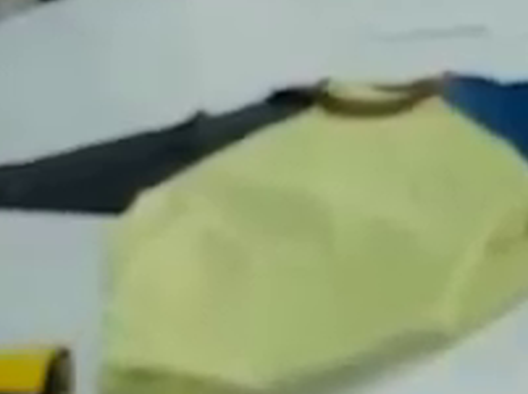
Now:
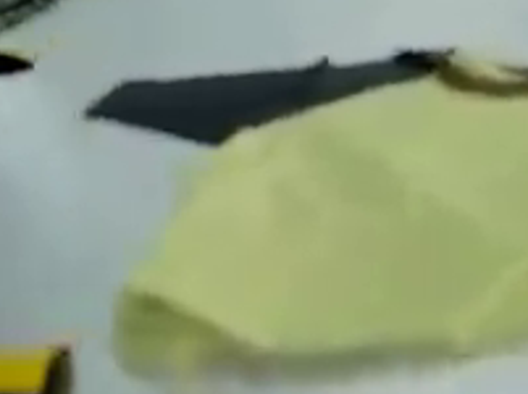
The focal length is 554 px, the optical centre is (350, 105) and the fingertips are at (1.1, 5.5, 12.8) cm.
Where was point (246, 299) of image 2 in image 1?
[226, 347]
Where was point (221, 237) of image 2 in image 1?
[173, 296]
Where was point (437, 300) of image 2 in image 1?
[405, 303]
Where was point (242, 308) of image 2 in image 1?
[226, 356]
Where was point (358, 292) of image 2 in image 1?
[328, 315]
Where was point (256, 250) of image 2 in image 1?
[212, 301]
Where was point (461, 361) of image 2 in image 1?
[446, 347]
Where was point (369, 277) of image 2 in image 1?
[331, 298]
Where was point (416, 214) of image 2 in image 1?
[349, 233]
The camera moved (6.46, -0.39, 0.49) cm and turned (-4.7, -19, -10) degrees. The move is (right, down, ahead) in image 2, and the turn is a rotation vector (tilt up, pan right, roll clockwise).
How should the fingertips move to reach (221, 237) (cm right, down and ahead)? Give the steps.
Match in image 1: (173, 296)
Lens distortion: too large to triangulate
Estimated depth ≈ 34.1 cm
Right of the camera ≈ -8.3 cm
Down from the camera ≈ 8.5 cm
Offset = (right, down, depth) - fingertips = (-8.3, 8.5, 34.1) - (1.1, 5.5, 12.8) = (-9.4, 3.0, 21.3) cm
Between the fingers? no
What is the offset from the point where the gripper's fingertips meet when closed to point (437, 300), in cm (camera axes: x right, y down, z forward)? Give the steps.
Match in image 1: (405, 303)
Lens distortion: noticeable, but triangulation still works here
Corrected for the turn = (405, 303) rotated by (4.7, 19, 10) degrees = (564, 290)
Parallax in x = 564 - 437 = 127 px
Pixels from centre = 564 - 350 = 214 px
Depth = (focal length * move right - pixels from centre * move ahead) / parallax = (554 * 6.46 - 214 * 0.49) / 127 = (3578.84 - 104.86) / 127 = 3473.98 / 127 = 27.4 cm
Right of the camera ≈ 4.5 cm
Down from the camera ≈ 10.2 cm
Offset = (right, down, depth) - fingertips = (4.5, 10.2, 27.4) - (1.1, 5.5, 12.8) = (3.4, 4.7, 14.6) cm
Between the fingers? no
